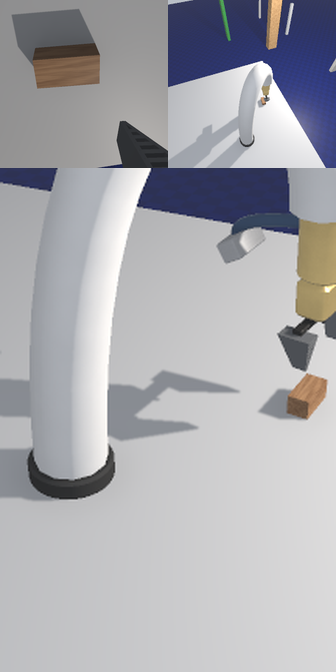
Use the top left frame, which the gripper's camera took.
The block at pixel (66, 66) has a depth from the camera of 16 cm.
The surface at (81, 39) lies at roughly 18 cm from the camera.
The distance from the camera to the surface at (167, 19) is 18 cm.
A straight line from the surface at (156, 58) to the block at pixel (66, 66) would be 8 cm long.
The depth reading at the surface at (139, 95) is 22 cm.
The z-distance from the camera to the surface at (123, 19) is 17 cm.
